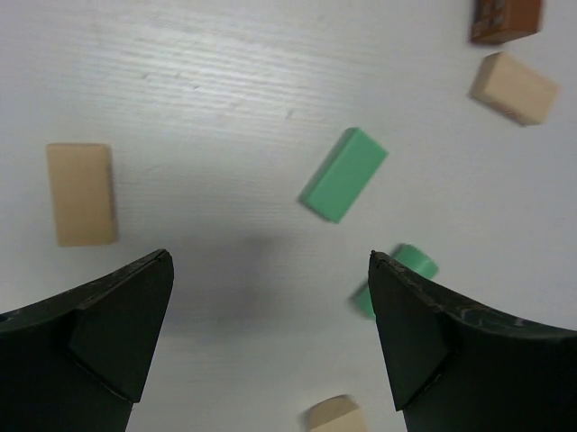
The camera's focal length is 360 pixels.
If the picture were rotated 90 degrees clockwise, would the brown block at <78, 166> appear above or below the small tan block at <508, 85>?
above
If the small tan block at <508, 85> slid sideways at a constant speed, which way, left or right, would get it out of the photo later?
left
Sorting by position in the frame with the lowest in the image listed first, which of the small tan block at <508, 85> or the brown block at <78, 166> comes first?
the brown block
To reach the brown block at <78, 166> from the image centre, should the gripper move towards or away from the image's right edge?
away from
